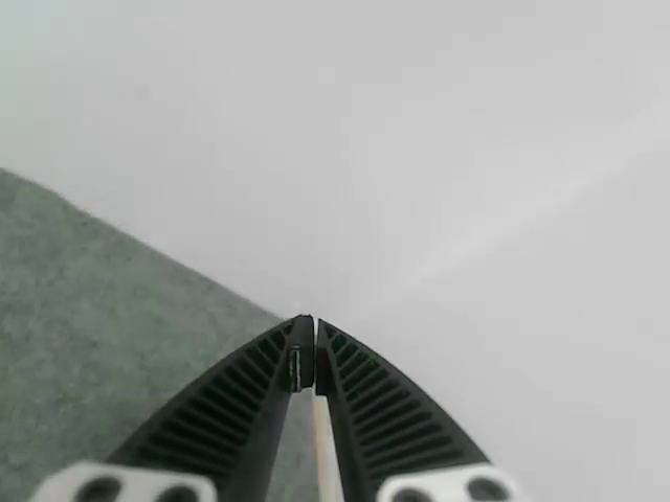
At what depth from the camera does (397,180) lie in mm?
542

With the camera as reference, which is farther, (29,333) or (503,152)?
(503,152)

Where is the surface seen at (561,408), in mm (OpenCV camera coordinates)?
(247, 179, 541)

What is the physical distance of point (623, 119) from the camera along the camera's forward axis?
0.53 meters

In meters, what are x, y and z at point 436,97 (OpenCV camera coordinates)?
(0.091, -0.154, 0.474)

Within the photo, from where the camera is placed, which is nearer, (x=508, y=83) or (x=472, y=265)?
(x=508, y=83)

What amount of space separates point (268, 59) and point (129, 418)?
0.35 meters

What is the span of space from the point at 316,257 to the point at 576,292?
12.52 inches

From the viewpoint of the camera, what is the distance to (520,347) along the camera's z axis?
1.890 feet

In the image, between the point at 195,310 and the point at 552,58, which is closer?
the point at 552,58

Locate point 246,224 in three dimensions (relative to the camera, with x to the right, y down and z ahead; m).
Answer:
(-0.117, -0.032, 0.559)

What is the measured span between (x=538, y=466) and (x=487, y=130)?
38.6 centimetres

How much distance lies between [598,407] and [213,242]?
0.48 metres

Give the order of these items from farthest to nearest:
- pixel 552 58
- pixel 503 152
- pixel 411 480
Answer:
1. pixel 503 152
2. pixel 552 58
3. pixel 411 480

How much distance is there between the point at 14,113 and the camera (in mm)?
427

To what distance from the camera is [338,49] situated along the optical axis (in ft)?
1.40

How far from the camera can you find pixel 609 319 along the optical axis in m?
0.54

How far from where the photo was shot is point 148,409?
1.500ft

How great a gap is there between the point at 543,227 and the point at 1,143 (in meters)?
0.60

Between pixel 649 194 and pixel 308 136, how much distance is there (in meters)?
0.39

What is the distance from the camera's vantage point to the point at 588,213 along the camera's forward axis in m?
0.57

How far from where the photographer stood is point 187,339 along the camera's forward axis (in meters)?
0.54

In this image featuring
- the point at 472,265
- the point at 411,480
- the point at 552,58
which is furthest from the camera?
the point at 472,265
